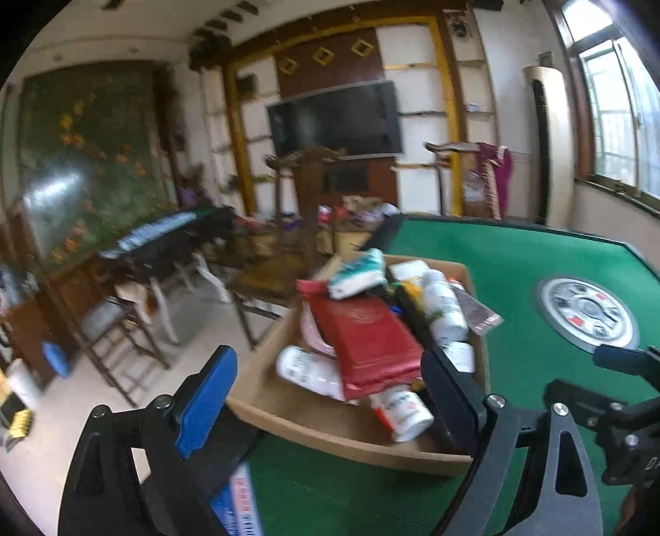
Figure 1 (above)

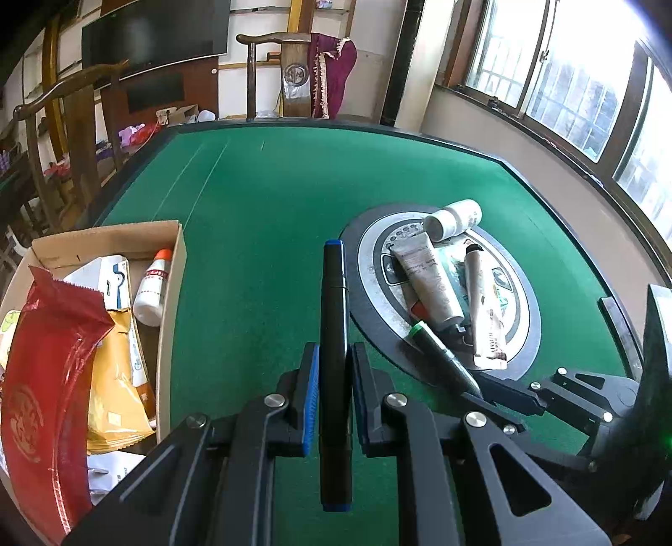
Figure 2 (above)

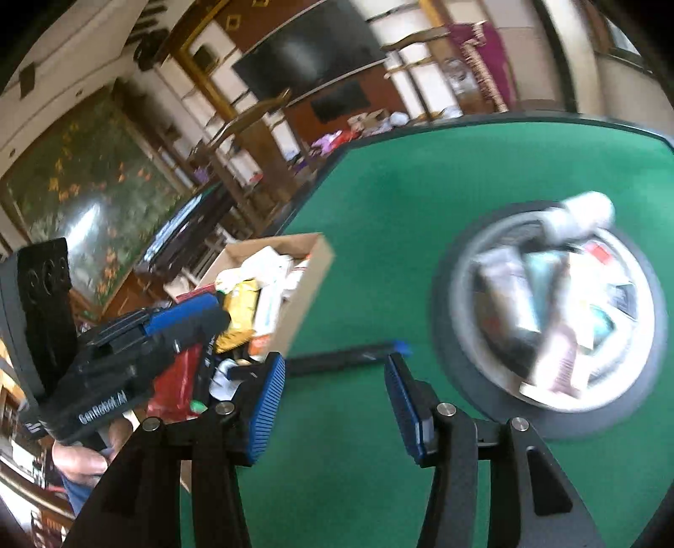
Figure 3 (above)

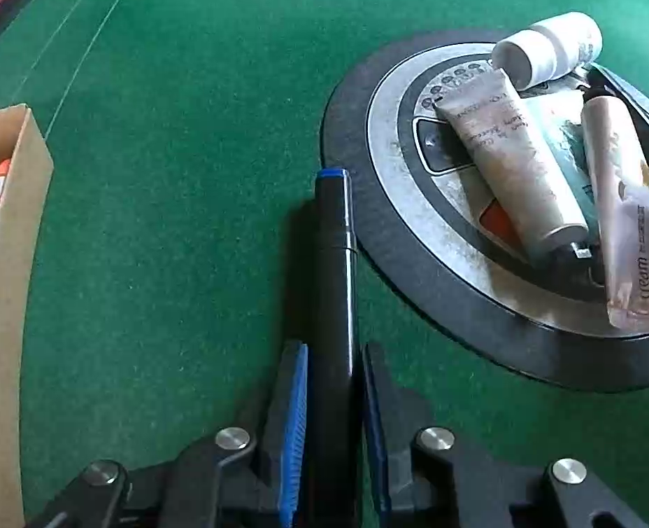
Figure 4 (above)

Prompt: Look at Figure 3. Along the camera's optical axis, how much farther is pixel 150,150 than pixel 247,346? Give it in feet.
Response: approx. 6.3 ft

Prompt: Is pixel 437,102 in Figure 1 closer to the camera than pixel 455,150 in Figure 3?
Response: no

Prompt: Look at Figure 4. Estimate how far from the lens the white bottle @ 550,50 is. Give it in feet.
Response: approx. 0.6 ft

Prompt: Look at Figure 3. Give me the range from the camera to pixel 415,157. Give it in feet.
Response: approx. 1.2 ft

